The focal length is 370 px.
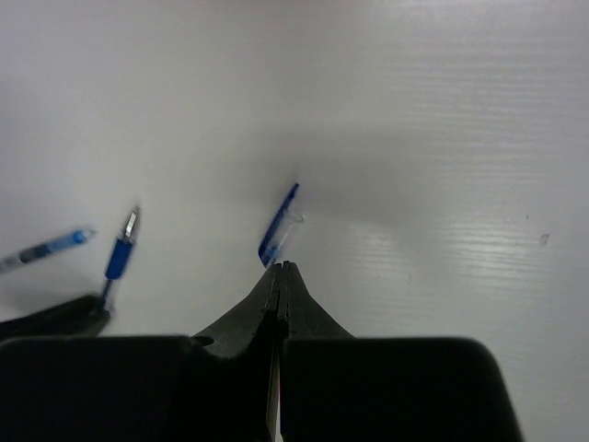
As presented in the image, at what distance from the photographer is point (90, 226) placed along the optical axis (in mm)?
224

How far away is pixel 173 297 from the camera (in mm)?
230

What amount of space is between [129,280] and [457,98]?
0.213 metres

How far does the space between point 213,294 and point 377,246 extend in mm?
104

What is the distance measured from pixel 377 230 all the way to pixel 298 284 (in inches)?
3.02

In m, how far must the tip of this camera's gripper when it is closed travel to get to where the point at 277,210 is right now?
0.050

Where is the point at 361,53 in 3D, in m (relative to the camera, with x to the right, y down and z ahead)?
(0.028, -0.073, 0.155)

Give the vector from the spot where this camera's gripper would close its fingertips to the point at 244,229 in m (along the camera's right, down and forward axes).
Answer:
(-0.023, -0.016, 0.051)

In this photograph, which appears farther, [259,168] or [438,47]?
[259,168]

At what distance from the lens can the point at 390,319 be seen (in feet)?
0.656

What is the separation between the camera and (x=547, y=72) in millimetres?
142

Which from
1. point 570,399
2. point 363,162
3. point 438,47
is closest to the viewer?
point 438,47

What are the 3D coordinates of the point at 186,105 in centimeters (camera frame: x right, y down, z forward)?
(-5.5, -5.9, 18.1)

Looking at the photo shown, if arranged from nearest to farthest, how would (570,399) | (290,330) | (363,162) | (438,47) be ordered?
(290,330) → (438,47) → (363,162) → (570,399)

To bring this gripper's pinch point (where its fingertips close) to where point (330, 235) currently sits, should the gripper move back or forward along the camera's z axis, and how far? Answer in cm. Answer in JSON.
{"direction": "forward", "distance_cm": 4.0}

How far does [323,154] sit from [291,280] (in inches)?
2.94

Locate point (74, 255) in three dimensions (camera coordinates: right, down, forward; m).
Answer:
(-0.146, 0.021, 0.236)

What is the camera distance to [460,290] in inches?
7.27

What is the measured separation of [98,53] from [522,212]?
0.716 feet

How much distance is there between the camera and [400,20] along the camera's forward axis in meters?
0.147

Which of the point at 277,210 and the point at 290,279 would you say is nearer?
the point at 290,279

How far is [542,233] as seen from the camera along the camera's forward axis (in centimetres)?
16.5

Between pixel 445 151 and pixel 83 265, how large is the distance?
0.228 metres

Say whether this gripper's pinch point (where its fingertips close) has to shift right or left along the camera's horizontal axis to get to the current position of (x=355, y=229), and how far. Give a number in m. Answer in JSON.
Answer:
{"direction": "right", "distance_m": 0.035}

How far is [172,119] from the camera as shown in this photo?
18.6 centimetres

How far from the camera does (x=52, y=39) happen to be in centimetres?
18.4

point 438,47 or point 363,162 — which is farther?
point 363,162
